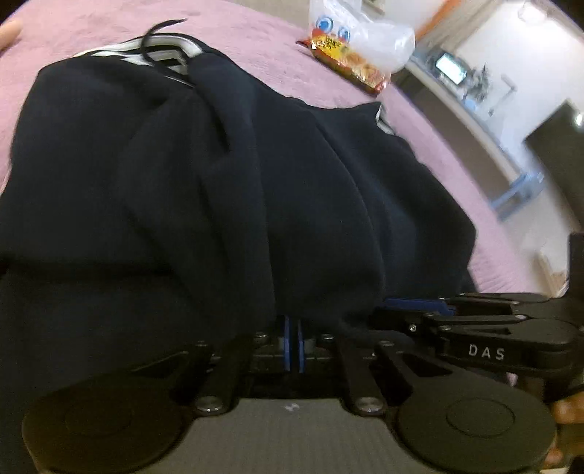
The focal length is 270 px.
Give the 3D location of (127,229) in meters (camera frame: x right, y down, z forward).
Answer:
(-0.084, -0.014, 0.123)

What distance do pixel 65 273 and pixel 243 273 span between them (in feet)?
0.30

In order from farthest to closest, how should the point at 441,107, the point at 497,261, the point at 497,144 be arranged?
the point at 441,107, the point at 497,144, the point at 497,261

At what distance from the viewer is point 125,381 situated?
0.06m

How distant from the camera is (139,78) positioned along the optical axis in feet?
0.53

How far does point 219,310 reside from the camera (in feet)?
0.43

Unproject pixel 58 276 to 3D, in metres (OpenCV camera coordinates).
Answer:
(-0.112, 0.010, 0.097)

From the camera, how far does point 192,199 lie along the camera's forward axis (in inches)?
5.28

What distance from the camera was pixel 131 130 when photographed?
14.9 centimetres

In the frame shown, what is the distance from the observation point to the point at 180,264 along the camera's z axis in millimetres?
129

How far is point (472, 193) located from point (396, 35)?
616 mm

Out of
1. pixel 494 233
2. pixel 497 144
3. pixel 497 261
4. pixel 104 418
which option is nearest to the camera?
pixel 104 418

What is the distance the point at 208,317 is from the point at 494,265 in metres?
0.54

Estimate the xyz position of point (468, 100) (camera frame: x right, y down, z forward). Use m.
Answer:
(1.312, -1.150, 1.446)

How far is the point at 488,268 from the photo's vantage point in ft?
1.29

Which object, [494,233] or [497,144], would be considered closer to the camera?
[494,233]

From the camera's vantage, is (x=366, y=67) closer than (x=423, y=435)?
No

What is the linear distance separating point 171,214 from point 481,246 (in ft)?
1.71

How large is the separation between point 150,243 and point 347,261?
106mm

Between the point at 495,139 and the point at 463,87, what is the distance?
859 millimetres

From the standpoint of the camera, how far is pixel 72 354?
0.282 ft

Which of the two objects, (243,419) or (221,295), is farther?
(221,295)

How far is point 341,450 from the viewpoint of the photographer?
0.148 feet
